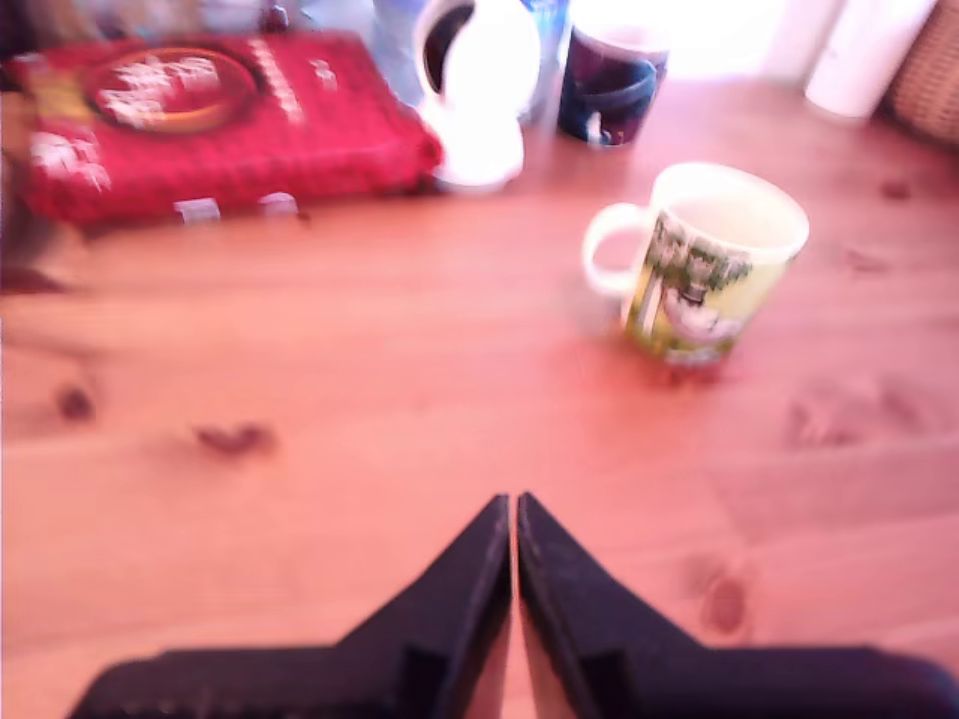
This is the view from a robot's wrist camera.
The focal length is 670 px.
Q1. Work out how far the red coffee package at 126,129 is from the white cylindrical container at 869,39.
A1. Around 0.640m.

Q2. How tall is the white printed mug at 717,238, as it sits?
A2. Around 0.081m.

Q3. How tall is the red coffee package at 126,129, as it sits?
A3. Around 0.040m.

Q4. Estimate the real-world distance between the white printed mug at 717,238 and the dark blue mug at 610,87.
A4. Around 0.181m.

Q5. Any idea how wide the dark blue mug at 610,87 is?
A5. Around 0.071m.

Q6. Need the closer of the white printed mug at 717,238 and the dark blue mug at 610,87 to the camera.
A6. The white printed mug.

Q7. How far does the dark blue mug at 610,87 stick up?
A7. Around 0.077m.

